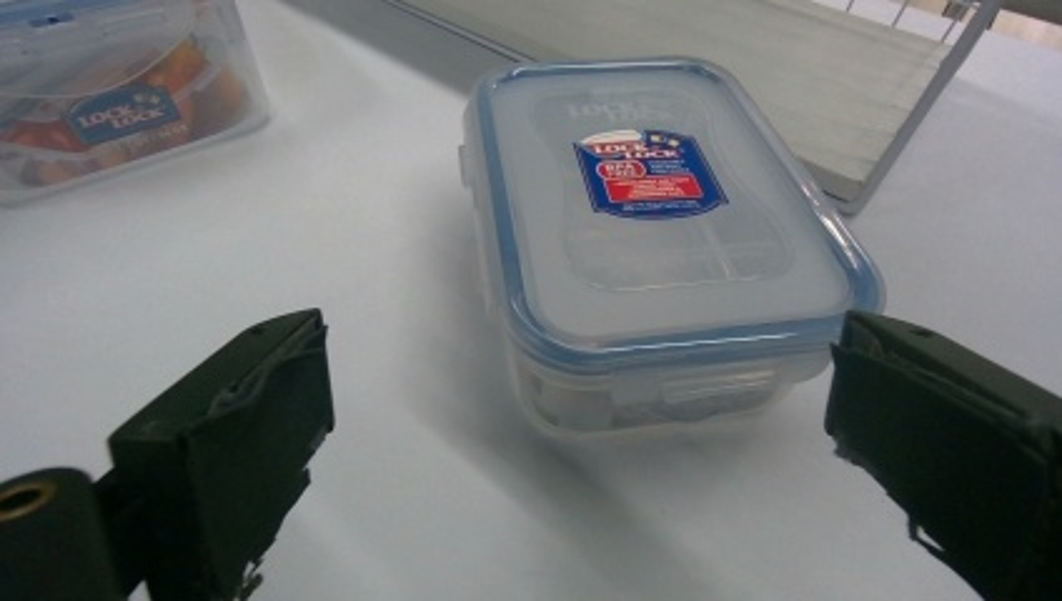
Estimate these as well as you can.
I need the width of the small container at (665, 239).
1. 95 mm
2. 149 mm
1. 95 mm
So how far away from us is the large container at (111, 86) in this picture?
1. 707 mm
2. 373 mm
3. 1343 mm
4. 196 mm
4. 196 mm
Estimate the real-world distance between the large container at (111, 86) and the small container at (665, 239).
1. 113 mm
2. 35 mm
3. 63 mm
4. 205 mm
4. 205 mm
The small container at (665, 239) — depth?
1. 138 mm
2. 276 mm
3. 69 mm
1. 138 mm
